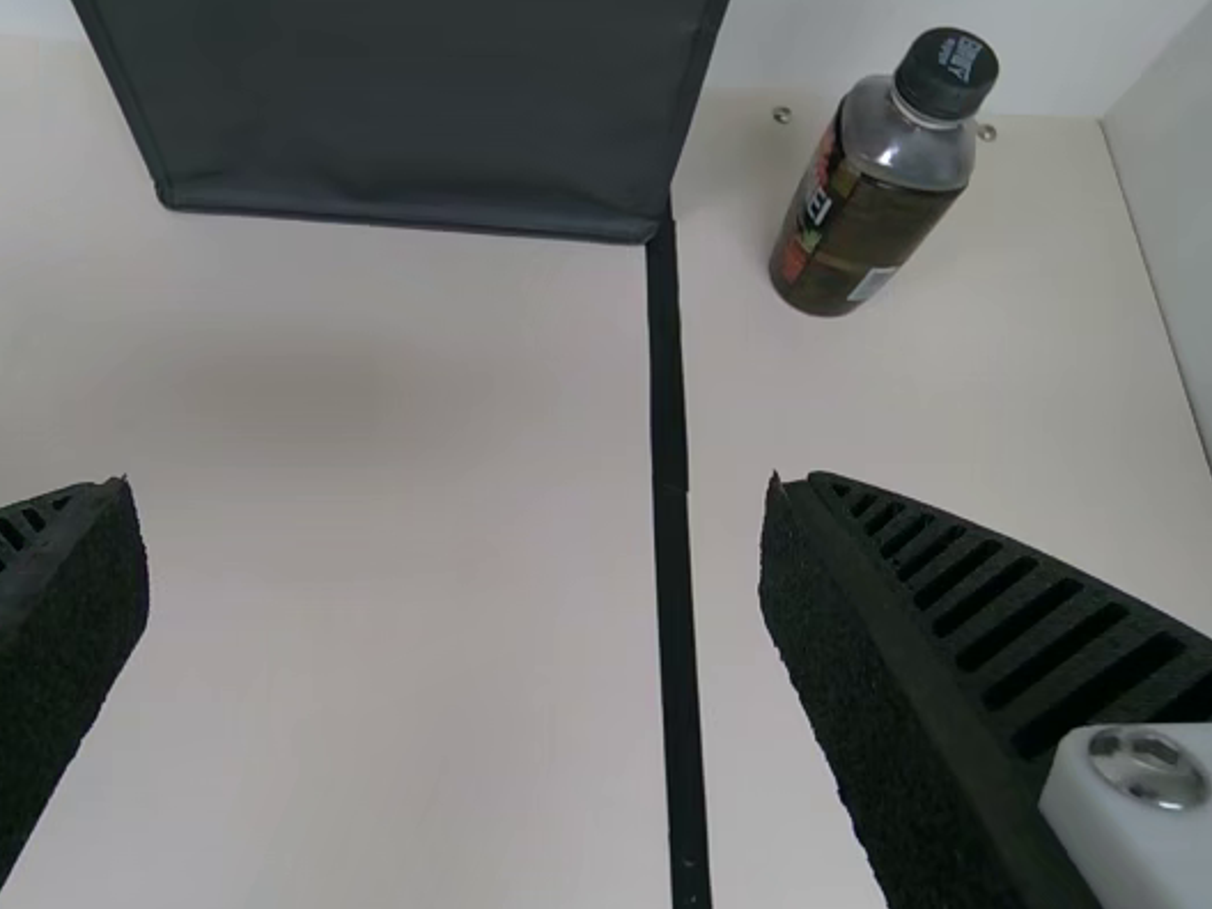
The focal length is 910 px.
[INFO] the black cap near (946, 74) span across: 4 centimetres.
